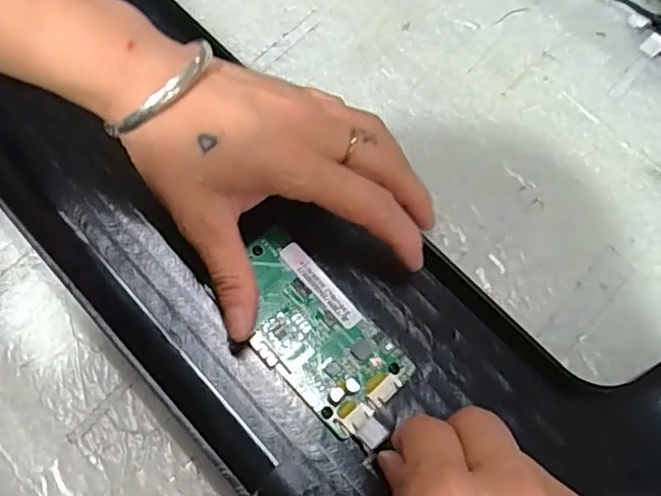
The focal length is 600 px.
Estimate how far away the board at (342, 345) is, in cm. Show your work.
Edge pixels: (248, 246), (393, 394)
True size ~ 9.5 cm
Apparent size = sqrt((393 - 248)**2 + (394 - 246)**2) = 207 px
Distance = focal length * true size / apparent size = 600 * 9.5 / 207 = 27.5 cm
